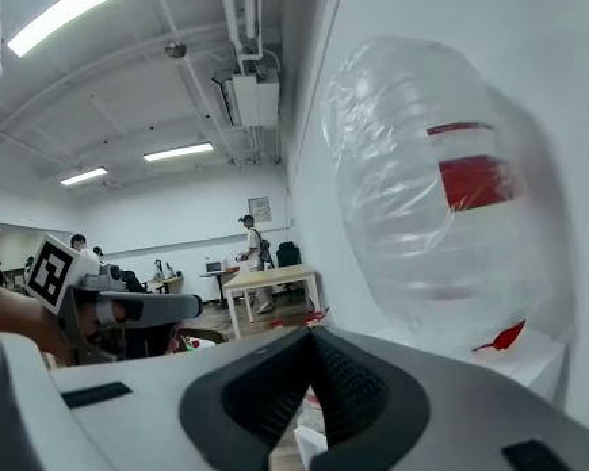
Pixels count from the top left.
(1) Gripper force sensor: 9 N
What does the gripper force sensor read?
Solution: It reads 9 N.
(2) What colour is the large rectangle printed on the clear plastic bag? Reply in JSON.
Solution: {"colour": "red"}
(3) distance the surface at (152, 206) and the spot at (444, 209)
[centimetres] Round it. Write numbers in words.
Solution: Five hundred sixty-four centimetres
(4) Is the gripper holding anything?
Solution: No, the gripper's jaws look empty.
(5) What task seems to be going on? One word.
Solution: Packing
